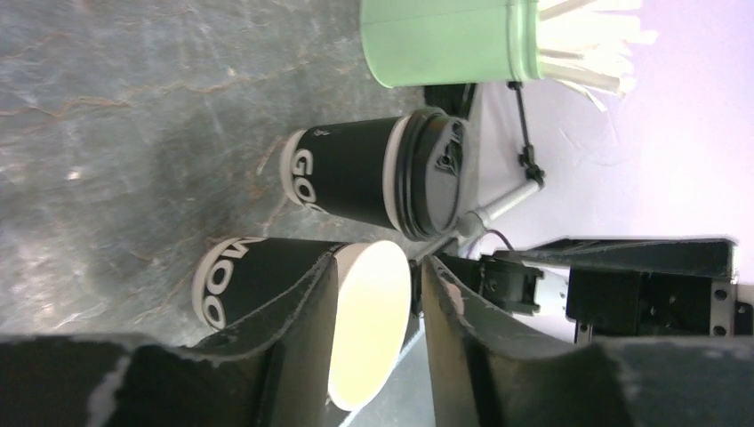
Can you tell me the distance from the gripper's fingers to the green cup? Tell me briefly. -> Distance is 0.253 m.
